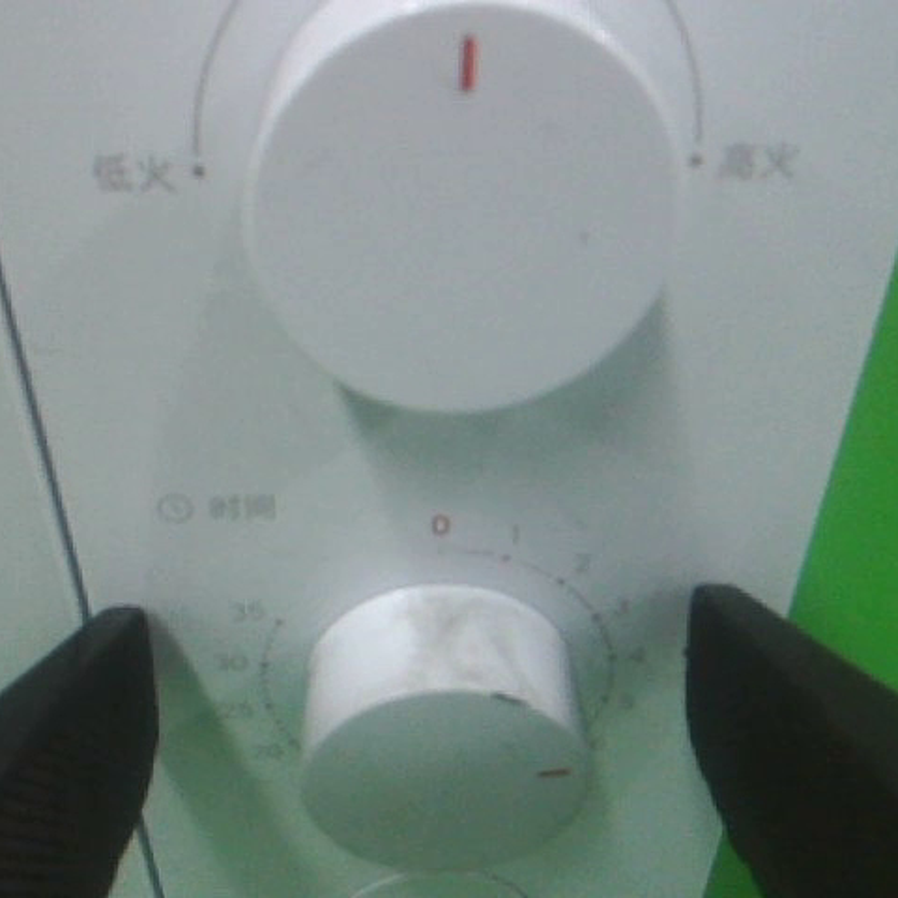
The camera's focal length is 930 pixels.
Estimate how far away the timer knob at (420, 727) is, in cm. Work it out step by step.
Real size ≈ 3.4 cm
Endpoints: (304, 727), (582, 727)
Apparent size = 582 - 304 = 278 px
Depth = focal length * real size / apparent size = 930 * 3.4 / 278 = 11.4 cm
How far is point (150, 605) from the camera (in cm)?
12.1
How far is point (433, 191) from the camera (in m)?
0.077
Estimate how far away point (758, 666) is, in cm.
10.1
